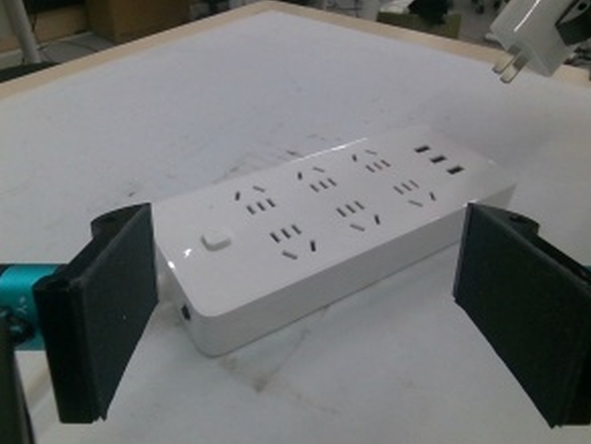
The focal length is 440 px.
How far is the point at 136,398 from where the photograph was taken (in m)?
0.18

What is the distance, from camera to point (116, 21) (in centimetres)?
227.9

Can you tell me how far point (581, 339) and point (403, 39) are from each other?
0.58 metres

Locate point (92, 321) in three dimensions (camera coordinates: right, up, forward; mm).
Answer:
(-34, -16, 70)

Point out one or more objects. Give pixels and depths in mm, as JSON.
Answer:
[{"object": "charger", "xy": [533, 31], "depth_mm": 234}, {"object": "small square button", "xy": [215, 238], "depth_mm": 213}]

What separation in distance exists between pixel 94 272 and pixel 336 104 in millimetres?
366

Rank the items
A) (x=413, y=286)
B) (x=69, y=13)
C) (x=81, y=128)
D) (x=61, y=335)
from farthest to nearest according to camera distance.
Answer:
(x=69, y=13) → (x=81, y=128) → (x=413, y=286) → (x=61, y=335)

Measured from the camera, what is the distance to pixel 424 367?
20.4cm

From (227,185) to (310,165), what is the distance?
55 millimetres

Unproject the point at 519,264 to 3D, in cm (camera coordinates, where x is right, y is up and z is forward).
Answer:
(4.3, -0.8, 8.8)

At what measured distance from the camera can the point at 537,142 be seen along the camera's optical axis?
37.7cm

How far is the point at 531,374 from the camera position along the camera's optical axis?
8.5 cm

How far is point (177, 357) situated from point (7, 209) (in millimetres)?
163

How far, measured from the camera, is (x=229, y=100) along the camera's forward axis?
1.331ft

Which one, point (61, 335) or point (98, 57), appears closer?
point (61, 335)

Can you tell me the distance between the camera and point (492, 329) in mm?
97

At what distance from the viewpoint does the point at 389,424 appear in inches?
7.17

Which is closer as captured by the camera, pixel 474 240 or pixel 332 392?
pixel 474 240
